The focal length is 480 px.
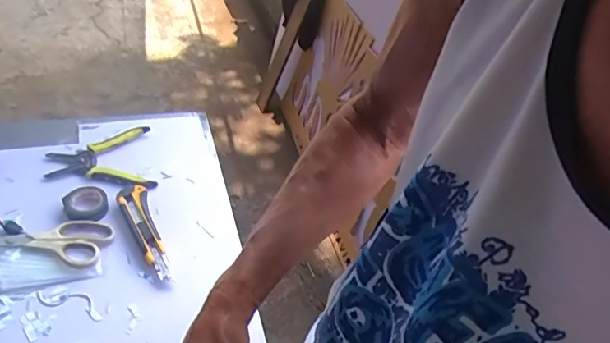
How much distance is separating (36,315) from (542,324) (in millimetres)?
555

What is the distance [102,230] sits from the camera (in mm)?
649

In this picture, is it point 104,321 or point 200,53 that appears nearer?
point 104,321

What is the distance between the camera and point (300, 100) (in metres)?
2.019

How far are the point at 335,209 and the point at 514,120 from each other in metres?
0.238

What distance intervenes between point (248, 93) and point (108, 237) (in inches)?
68.00

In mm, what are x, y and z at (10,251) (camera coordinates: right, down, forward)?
(-374, 102, 605)

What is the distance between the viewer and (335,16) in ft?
5.759

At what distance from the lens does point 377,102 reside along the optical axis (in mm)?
424

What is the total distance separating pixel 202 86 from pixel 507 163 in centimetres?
222.4

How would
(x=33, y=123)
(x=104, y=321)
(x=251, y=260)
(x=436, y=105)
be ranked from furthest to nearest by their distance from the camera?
(x=33, y=123) > (x=104, y=321) > (x=251, y=260) > (x=436, y=105)

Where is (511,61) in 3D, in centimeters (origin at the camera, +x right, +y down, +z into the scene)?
(9.4, -5.0, 21.6)

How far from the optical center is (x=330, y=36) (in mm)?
1793

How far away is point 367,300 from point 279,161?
166.1 centimetres

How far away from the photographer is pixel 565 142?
0.189m

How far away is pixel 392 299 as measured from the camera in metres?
0.291

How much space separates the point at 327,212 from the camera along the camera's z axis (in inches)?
16.89

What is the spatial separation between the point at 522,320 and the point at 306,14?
178.5 centimetres

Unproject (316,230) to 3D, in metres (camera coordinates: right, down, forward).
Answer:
(0.011, 0.053, 0.427)

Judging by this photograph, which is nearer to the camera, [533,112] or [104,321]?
[533,112]

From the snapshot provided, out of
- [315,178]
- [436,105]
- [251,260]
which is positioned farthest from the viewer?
[315,178]

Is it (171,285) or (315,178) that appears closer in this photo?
(315,178)

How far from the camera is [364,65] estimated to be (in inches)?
63.64
